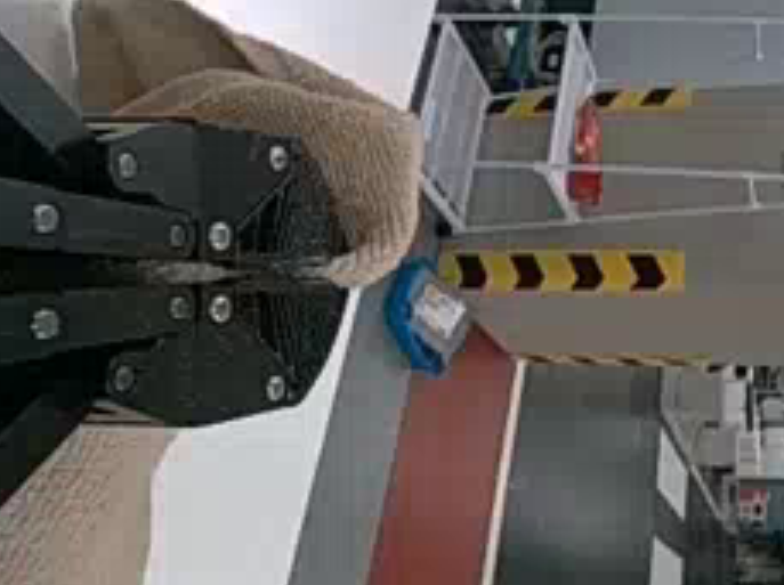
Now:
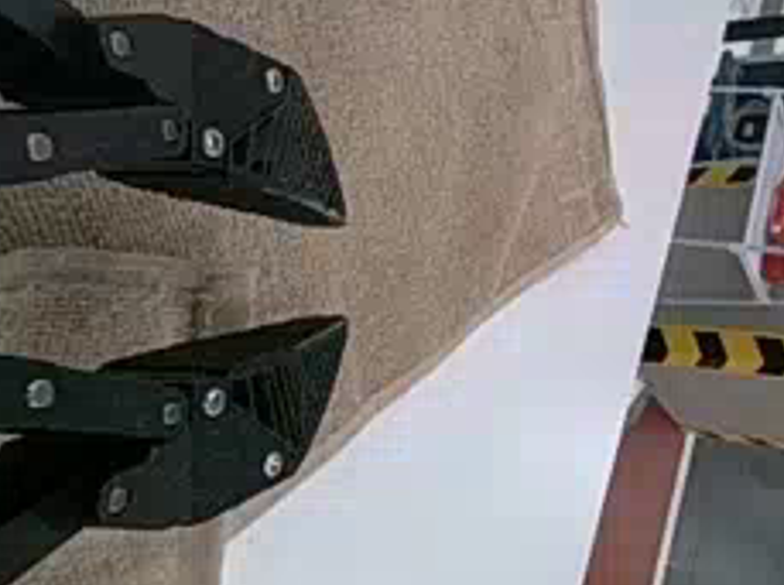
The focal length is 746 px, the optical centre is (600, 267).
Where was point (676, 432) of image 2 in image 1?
[506, 361]
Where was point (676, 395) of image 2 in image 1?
[500, 321]
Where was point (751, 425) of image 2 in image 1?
[575, 346]
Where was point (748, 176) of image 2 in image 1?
[552, 102]
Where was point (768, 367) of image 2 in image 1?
[582, 282]
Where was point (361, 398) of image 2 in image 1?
hidden
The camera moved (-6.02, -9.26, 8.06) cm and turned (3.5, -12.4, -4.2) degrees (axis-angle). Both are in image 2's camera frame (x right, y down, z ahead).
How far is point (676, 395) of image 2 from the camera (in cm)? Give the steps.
In image 1: (500, 321)
Lens distortion: small
With the camera's turn undone = (500, 321) rotated by (-3.5, 12.4, 4.2) degrees = (657, 365)
Parallax in y = 365 - 395 = -30 px
Pixels from centre = 365 - 267 = 98 px
Depth = (focal length * move down - pixels from centre * move ahead) / parallax = (746 * (-9.26) - 98 * 8.06) / (-30) = (-6907.96 - 789.88) / (-30) = -7697.84 / (-30) = 256.6 cm
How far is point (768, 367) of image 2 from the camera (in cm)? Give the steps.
In image 1: (582, 282)
Lens distortion: small
With the camera's turn undone = (582, 282) rotated by (-3.5, 12.4, 4.2) degrees = (743, 333)
Parallax in y = 333 - 367 = -34 px
Pixels from centre = 333 - 267 = 66 px
Depth = (focal length * move down - pixels from centre * move ahead) / parallax = (746 * (-9.26) - 66 * 8.06) / (-34) = (-6907.96 - 531.96) / (-34) = -7439.92 / (-34) = 218.8 cm
